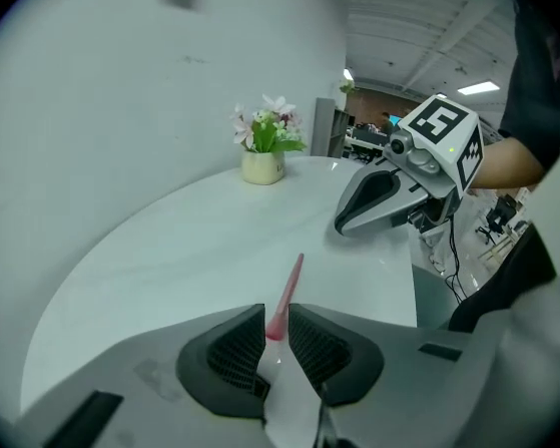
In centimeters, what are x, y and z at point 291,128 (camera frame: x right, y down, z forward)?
(2.4, -19.7, 28.5)

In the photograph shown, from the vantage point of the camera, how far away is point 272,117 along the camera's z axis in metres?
0.260

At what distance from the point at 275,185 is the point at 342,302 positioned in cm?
29.3

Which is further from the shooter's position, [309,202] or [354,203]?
[309,202]

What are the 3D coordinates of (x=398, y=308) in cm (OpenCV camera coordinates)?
(15.2, 10.5, 15.0)

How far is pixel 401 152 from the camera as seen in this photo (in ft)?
0.449

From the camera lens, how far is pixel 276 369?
10.5cm

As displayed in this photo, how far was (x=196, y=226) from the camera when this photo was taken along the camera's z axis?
24.5 centimetres

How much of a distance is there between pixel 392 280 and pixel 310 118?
1.088 metres

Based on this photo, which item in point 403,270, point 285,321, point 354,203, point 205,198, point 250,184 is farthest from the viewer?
point 250,184

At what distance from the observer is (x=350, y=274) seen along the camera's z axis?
190mm

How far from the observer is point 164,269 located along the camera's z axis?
0.175 meters

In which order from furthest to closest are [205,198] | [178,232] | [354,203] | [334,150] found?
[334,150]
[205,198]
[178,232]
[354,203]

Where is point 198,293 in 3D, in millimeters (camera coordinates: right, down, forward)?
(-97, 83, 157)

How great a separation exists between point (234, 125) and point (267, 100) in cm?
8.5

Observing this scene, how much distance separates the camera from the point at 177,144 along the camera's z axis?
0.299 m

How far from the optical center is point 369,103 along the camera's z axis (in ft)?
12.207

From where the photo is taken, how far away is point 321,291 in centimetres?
17.1

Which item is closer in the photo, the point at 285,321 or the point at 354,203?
the point at 285,321

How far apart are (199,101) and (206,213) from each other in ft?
0.983

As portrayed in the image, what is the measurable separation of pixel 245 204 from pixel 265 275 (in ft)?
0.538

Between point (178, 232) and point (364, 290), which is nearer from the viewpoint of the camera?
point (364, 290)

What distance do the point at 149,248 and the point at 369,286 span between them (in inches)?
13.20
